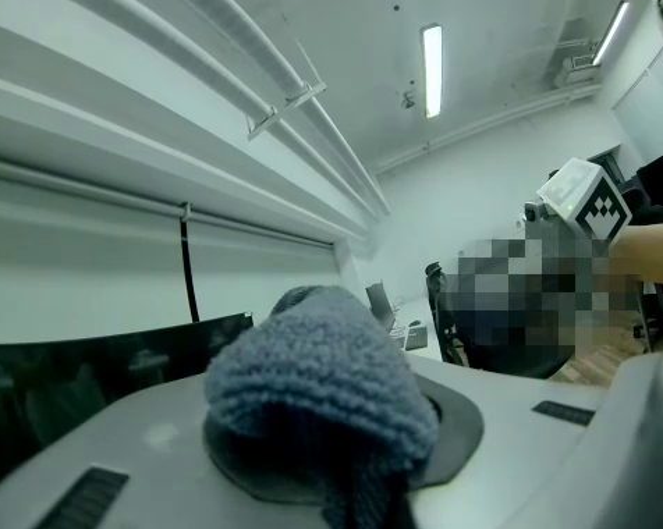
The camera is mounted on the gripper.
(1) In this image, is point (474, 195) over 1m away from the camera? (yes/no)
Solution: Yes
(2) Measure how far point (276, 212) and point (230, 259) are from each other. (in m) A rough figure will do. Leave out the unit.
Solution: 0.4
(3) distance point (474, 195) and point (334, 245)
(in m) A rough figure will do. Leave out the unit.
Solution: 2.1
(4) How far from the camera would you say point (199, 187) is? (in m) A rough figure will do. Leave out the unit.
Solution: 0.8
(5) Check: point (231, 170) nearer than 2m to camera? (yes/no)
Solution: Yes
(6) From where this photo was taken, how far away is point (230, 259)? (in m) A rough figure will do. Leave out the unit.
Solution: 1.1
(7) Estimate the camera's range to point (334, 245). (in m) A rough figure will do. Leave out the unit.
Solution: 2.4
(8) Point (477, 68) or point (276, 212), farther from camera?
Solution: point (477, 68)
